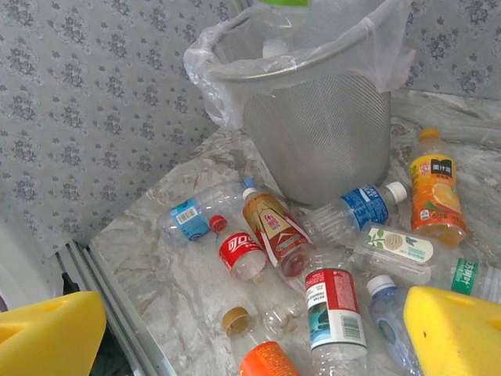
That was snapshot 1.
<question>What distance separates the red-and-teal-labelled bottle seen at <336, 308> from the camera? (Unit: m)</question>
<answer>0.353 m</answer>
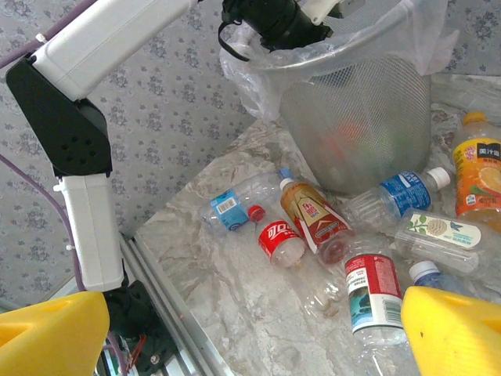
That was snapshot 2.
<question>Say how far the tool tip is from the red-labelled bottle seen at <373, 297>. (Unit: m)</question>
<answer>0.307 m</answer>
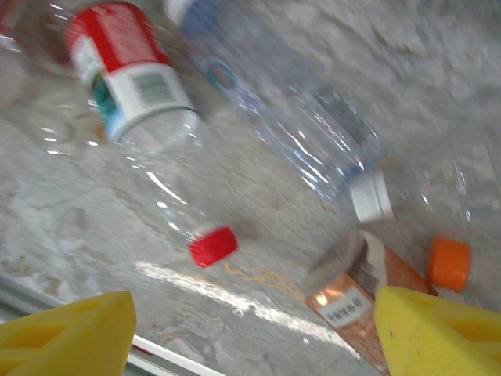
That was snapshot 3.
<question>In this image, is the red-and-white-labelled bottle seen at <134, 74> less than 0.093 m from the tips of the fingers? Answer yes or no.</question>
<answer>no</answer>
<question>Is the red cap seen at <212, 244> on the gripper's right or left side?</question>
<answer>left</answer>
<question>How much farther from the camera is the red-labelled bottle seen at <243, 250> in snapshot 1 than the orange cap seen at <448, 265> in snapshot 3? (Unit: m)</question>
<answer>0.284 m</answer>
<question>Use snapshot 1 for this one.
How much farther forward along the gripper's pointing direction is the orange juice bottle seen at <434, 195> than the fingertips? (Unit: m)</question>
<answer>0.293 m</answer>
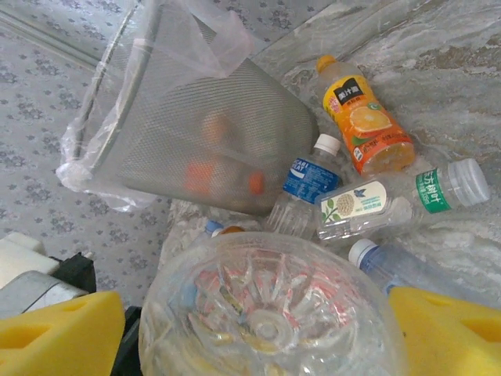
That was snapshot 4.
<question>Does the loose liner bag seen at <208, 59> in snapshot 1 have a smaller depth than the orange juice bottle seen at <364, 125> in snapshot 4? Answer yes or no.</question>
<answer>no</answer>
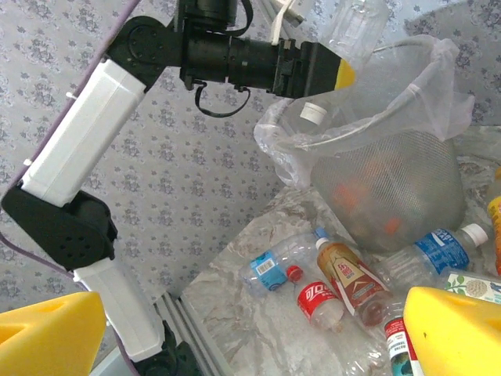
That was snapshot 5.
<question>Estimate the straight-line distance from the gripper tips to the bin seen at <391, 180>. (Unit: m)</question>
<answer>0.381 m</answer>
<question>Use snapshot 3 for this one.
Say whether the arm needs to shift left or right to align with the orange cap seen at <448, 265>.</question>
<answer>right</answer>
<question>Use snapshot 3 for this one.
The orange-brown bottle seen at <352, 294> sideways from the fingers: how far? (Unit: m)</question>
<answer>right 0.051 m</answer>
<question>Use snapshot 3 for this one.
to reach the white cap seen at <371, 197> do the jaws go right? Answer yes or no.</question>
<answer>yes</answer>
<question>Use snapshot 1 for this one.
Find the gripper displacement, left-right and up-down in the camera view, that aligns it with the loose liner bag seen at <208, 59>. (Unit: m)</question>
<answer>left 0.058 m / up 0.053 m</answer>
